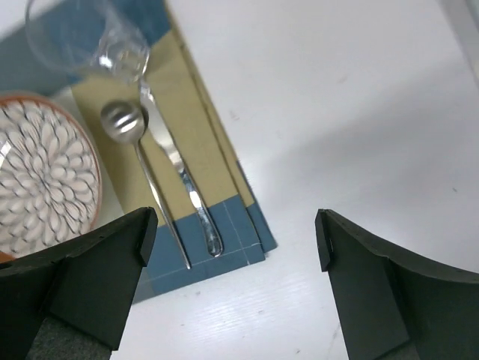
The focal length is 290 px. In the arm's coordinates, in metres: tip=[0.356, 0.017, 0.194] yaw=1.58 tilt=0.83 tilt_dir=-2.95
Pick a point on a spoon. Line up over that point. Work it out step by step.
Spoon: at (123, 124)
Spot straight below the gripper: (272, 185)
Error right in the picture ≈ -0.164 m
Error up in the picture ≈ 0.068 m
Picture right, in the arm's axes = (cos(yaw), sin(yaw)) = (cos(1.58), sin(1.58)) = (-0.009, 1.000)
Picture up, in the arm's axes = (-sin(yaw), cos(yaw)) = (-1.000, -0.009)
Move = error right × picture right + error up × picture up = -0.164 × (-0.009, 1.000) + 0.068 × (-1.000, -0.009) = (-0.067, -0.165) m
Goal = tip + move = (0.356, 0.017) + (-0.067, -0.165) = (0.289, -0.148) m
Distance to move = √((-0.067)² + (-0.165)²) = 0.178 m
Lined up before the move (within 0.02 m)? 0.178 ≥ 0.02, so no
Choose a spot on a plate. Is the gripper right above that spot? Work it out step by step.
Plate: at (50, 178)
Spot straight below the gripper: (272, 185)
Error right in the picture ≈ -0.273 m
Error up in the picture ≈ 0.006 m
Picture right, in the arm's axes = (cos(yaw), sin(yaw)) = (cos(1.58), sin(1.58)) = (-0.009, 1.000)
Picture up, in the arm's axes = (-sin(yaw), cos(yaw)) = (-1.000, -0.009)
Move = error right × picture right + error up × picture up = -0.273 × (-0.009, 1.000) + 0.006 × (-1.000, -0.009) = (-0.004, -0.273) m
Goal = tip + move = (0.356, 0.017) + (-0.004, -0.273) = (0.352, -0.256) m
Distance to move = √((-0.004)² + (-0.273)²) = 0.273 m
Lined up (within 0.02 m)? 0.273 ≥ 0.02, so no
